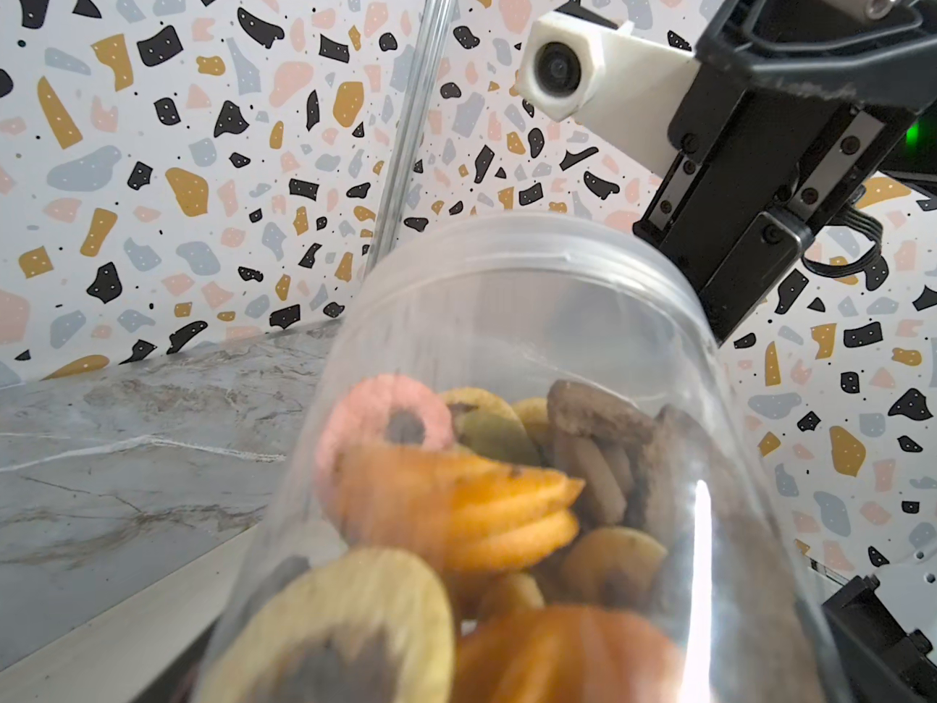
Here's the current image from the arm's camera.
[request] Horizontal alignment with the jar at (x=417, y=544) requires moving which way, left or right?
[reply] left
